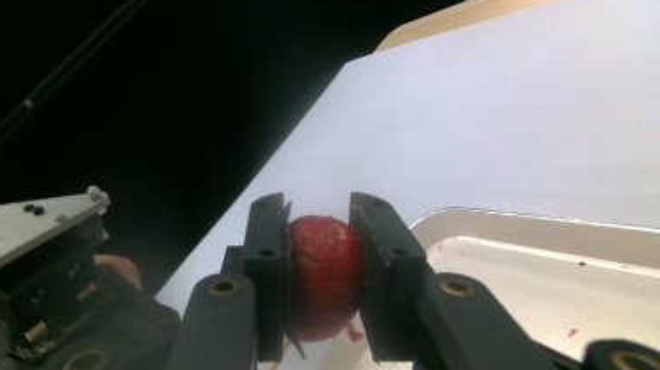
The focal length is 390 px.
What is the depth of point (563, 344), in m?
0.15
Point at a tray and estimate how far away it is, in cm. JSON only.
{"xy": [570, 271], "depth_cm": 17.1}
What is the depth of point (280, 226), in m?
0.09
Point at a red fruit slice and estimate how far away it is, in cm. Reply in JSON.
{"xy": [328, 273], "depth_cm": 8.9}
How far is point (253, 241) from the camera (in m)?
0.08
